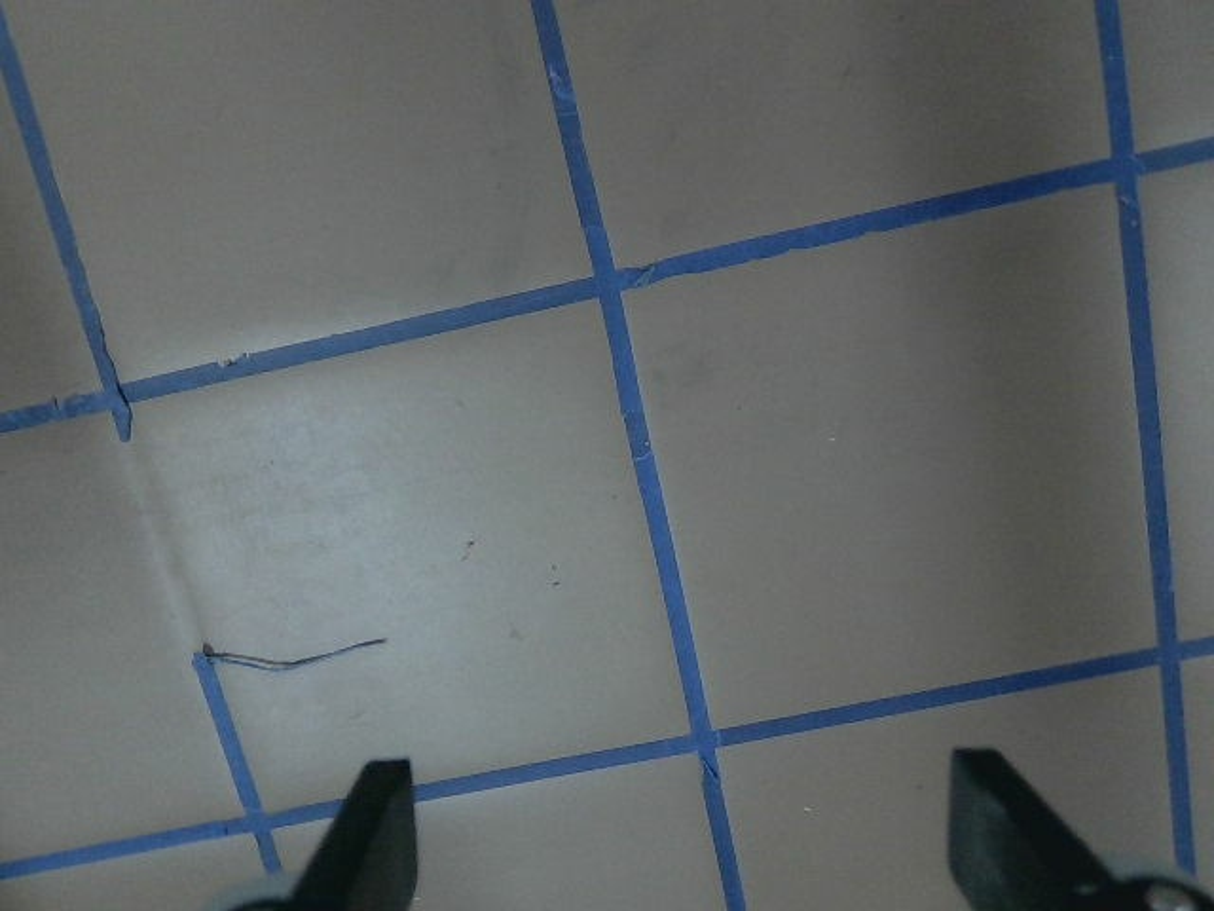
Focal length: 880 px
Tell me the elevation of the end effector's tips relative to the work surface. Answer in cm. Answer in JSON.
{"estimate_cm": 27.5}
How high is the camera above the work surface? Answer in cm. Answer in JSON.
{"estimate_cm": 41.9}
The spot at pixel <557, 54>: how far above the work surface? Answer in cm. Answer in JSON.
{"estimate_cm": 0.0}
